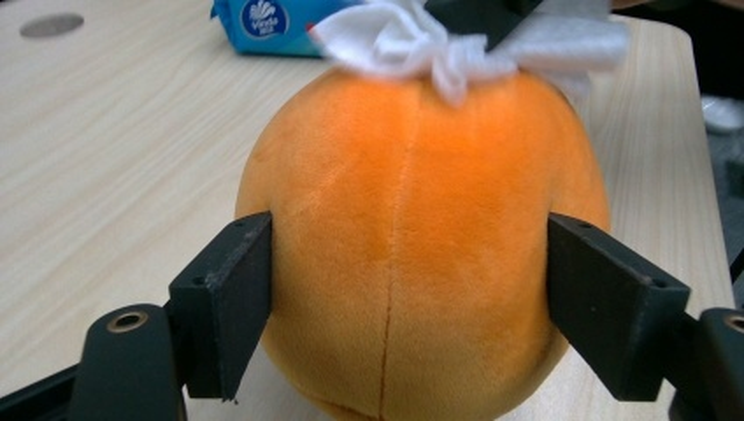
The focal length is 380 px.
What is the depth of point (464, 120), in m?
0.078
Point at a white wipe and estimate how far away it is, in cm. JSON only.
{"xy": [383, 39], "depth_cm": 8.2}
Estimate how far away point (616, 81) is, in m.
0.284
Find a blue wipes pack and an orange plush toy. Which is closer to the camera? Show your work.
Blue wipes pack: at (267, 25), depth ≈ 27.7 cm
Orange plush toy: at (411, 172), depth ≈ 7.4 cm
Depths: 7.4 < 27.7
Answer: orange plush toy
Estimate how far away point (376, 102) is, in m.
0.079
